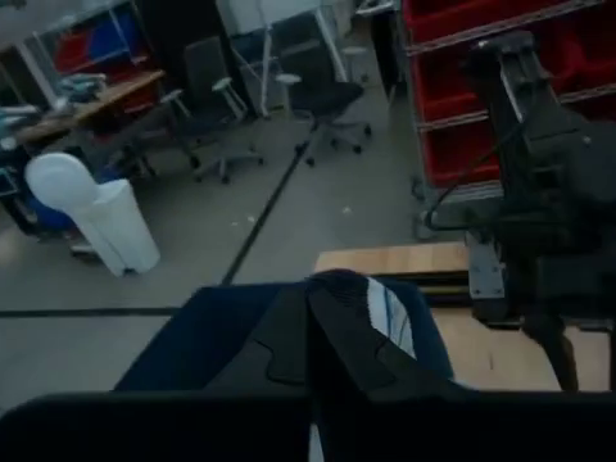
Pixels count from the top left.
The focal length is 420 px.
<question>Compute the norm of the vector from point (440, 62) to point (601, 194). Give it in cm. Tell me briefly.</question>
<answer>In the real scene, point (440, 62) and point (601, 194) are separated by 163cm, point to point.</answer>
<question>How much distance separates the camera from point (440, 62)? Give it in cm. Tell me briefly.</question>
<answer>Point (440, 62) lies at roughly 178cm from the camera.</answer>
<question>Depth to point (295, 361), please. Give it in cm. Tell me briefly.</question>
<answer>Looking through the camera, point (295, 361) is about 7cm away.</answer>
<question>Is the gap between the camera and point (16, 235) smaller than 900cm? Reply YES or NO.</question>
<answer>YES</answer>
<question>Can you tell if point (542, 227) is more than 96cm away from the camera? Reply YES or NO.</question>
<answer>NO</answer>
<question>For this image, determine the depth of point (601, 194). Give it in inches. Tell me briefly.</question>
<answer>Point (601, 194) appears at a camera distance of 13in.</answer>
